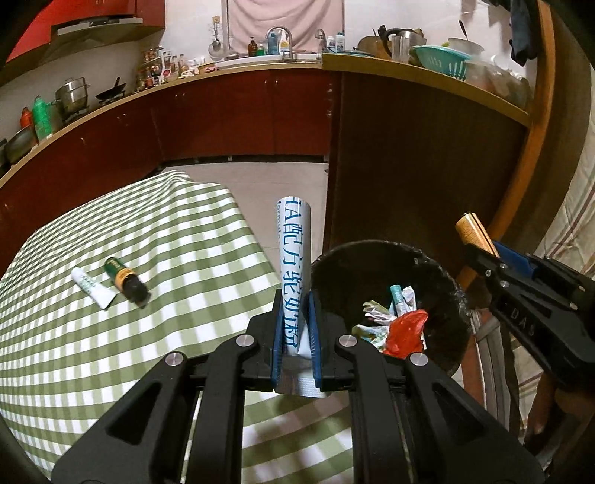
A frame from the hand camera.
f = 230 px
Under 50 cm from the camera, pixel 112,208?
Yep

Checking: how far is pixel 430,79 from my camera right now, in centimetres? Leave out the unit.
33.0

Pixel 138,280 is how far from pixel 112,208, in centimetres? Leave out the unit.
27.5

When you look at this photo, can you tell me which of the two, pixel 347,344 or pixel 138,280, is positioned farther away from the camera that took it?
pixel 138,280

What's the distance from my viewpoint to pixel 359,159, in centimetres? Leave out the unit.
51.9

Which one is less deep in the scene, pixel 296,120 or pixel 334,427?
pixel 334,427

How far is pixel 430,79 to pixel 334,427, in centimetres? Leave out the unit.
56.8

